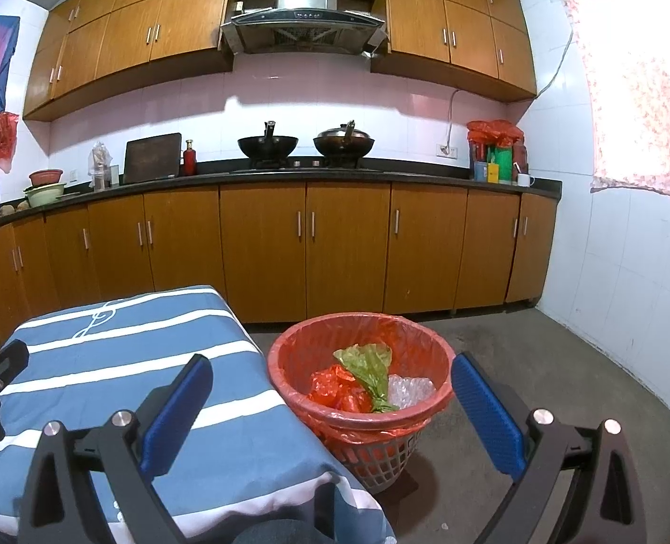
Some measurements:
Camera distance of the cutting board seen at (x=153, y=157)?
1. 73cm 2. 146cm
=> 2
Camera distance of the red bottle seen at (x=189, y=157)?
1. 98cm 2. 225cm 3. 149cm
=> 3
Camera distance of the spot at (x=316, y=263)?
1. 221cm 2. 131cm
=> 2
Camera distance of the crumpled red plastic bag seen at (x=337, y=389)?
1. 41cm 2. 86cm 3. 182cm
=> 1
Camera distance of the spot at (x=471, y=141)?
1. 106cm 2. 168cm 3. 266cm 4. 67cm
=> 2
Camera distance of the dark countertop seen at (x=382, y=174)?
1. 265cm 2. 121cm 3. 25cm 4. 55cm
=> 2
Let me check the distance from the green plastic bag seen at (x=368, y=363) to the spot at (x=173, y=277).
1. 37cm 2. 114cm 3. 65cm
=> 2
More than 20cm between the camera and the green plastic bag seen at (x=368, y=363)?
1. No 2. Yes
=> 2
